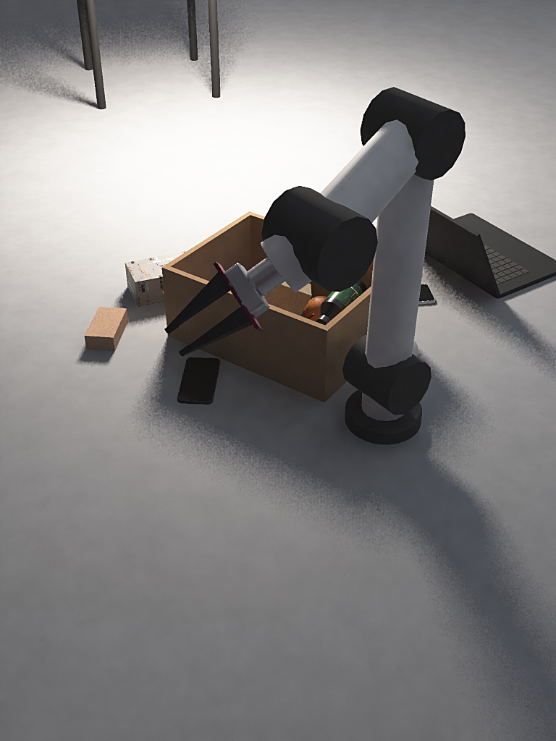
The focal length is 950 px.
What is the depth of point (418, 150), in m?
1.400
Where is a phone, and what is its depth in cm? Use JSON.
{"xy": [199, 380], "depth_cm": 189.0}
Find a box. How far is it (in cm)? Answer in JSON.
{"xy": [106, 328], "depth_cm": 199.1}
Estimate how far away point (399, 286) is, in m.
1.579
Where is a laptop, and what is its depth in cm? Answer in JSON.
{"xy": [471, 257], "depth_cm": 209.8}
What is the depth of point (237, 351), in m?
1.922
